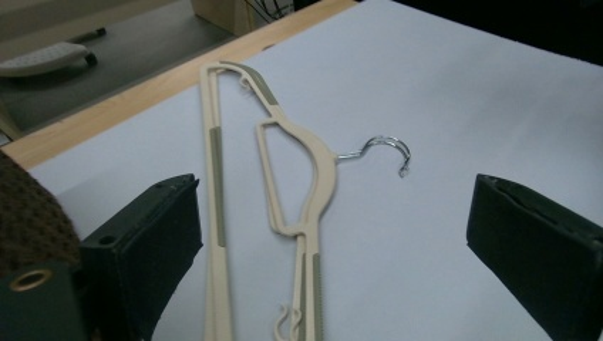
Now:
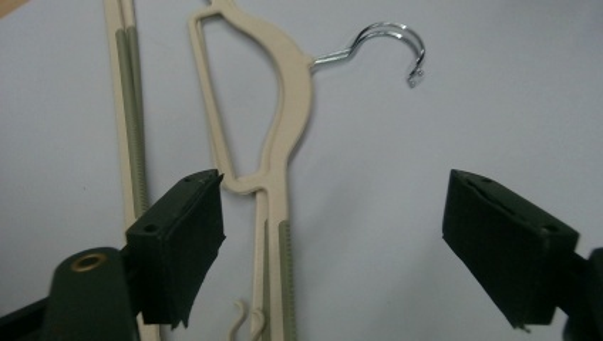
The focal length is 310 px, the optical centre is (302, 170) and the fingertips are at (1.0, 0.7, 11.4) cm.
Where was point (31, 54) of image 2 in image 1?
[152, 140]
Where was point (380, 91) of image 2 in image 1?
[381, 178]
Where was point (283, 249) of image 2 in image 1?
[315, 271]
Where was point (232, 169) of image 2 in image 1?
[282, 220]
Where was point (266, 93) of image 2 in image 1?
[306, 174]
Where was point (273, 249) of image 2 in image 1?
[308, 271]
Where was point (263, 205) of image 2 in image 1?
[302, 244]
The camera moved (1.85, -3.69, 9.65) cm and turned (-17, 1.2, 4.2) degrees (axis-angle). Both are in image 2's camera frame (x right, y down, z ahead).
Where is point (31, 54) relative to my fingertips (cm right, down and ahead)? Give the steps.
Same point in image 1: (152, 140)
Lens distortion: small
Corrected for the turn = (152, 140) rotated by (17, -1.2, -4.2) degrees = (127, 53)
Shift in x = 127 - 31 = 96 px
Pixels from centre = 127 - 302 = -175 px
Depth = (focal length * move right - pixels from centre * move ahead) / shift = (310 * 1.85 - (-175) * 9.65) / 96 = (573.5 - (-1688.75)) / 96 = 2262.25 / 96 = 23.6 cm
Right of the camera ~ -20.8 cm
Down from the camera ~ -8.9 cm
Offset = (right, down, depth) - fingertips = (-20.8, -8.9, 23.6) - (1.0, 0.7, 11.4) = (-21.8, -9.6, 12.2) cm
Is that point where the fingertips would close? no
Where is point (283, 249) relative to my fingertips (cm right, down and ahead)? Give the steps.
Same point in image 1: (315, 271)
Lens distortion: small
Corrected for the turn = (315, 271) rotated by (17, -1.2, -4.2) degrees = (312, 175)
Shift in y = 175 - 249 = -74 px
Pixels from centre = 175 - 170 = 5 px
Depth = (focal length * move down - pixels from centre * move ahead) / shift = (310 * (-3.69) - 5 * 9.65) / (-74) = (-1143.9 - 48.25) / (-74) = -1192.15 / (-74) = 16.1 cm
Right of the camera = (x - centre x) * depth / focal length = (283 - 302) * 16.1 / 310 = -1.0 cm
Down from the camera = (y - centre y) * depth / focal length = (249 - 170) * 16.1 / 310 = 4.1 cm
Offset = (right, down, depth) - fingertips = (-1.0, 4.1, 16.1) - (1.0, 0.7, 11.4) = (-2.0, 3.4, 4.7) cm
Is that point where the fingertips would close? no
